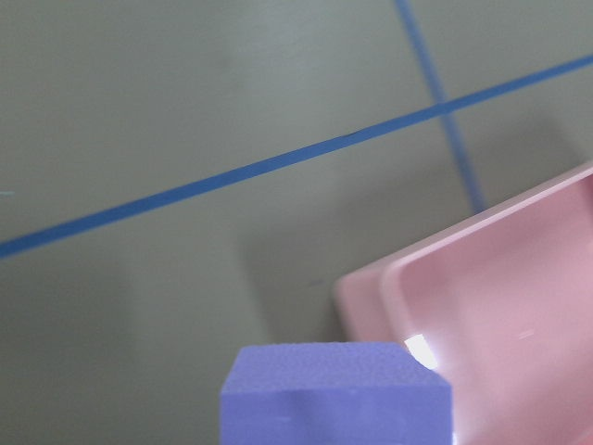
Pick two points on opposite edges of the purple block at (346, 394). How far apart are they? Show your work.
Actual span: about 5.9 cm
Endpoints: (221, 394), (450, 394)
Span in pixels = 450 - 221 = 229 px
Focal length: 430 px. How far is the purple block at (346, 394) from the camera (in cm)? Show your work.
Distance = focal length * actual span / span in pixels = 430 * 5.9 / 229 = 11.1 cm
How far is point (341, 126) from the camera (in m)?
0.390
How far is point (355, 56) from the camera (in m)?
0.405
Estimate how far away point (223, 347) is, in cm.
32.8
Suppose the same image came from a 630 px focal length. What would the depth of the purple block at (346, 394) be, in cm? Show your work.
Distance = focal length * actual span / span in pixels = 630 * 5.9 / 229 = 16.2 cm
